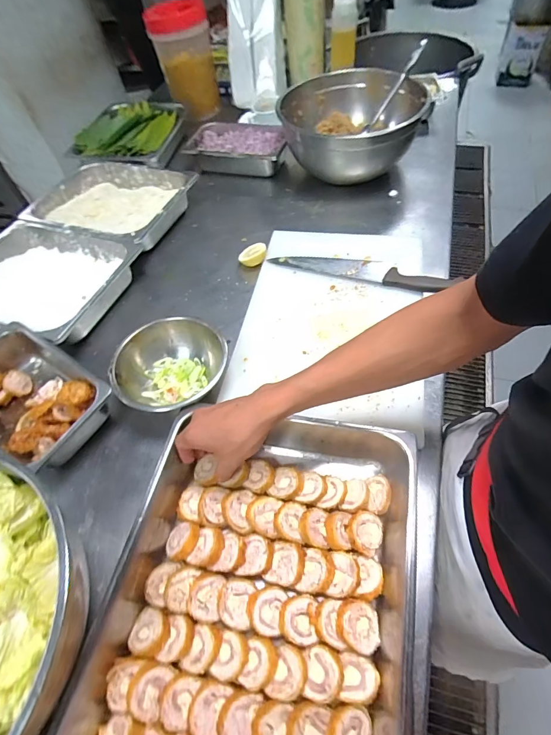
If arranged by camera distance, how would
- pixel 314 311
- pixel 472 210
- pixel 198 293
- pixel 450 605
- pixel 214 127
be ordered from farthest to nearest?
pixel 472 210 > pixel 214 127 > pixel 198 293 > pixel 314 311 > pixel 450 605

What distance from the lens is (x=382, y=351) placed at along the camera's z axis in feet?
1.216

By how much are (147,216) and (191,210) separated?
0.347ft

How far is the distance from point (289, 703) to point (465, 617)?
0.682 feet

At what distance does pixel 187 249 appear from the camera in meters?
0.849

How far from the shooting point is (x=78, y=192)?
100.0cm

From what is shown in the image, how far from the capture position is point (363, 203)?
876 mm

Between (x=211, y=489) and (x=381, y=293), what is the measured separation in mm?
448

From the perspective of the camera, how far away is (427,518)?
18.36 inches

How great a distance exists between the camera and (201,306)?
72.4cm

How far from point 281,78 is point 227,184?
472 mm

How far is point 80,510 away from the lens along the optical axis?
52.1 cm

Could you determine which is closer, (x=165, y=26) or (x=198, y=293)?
(x=198, y=293)

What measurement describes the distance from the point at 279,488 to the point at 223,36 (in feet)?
5.743

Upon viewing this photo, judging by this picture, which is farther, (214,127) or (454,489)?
(214,127)

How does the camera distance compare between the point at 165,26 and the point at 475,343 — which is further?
the point at 165,26

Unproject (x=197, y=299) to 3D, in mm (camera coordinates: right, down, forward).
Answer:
(-150, -131, 737)

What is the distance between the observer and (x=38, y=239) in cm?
86.8

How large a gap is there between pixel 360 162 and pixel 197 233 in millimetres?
397

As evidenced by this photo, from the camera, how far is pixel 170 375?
62.0 cm

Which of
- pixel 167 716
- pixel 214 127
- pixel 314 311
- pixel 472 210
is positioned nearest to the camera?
pixel 167 716

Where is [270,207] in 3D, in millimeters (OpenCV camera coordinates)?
(-9, -377, 899)

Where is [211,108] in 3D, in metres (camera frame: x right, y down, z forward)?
(-0.223, -0.915, 1.377)
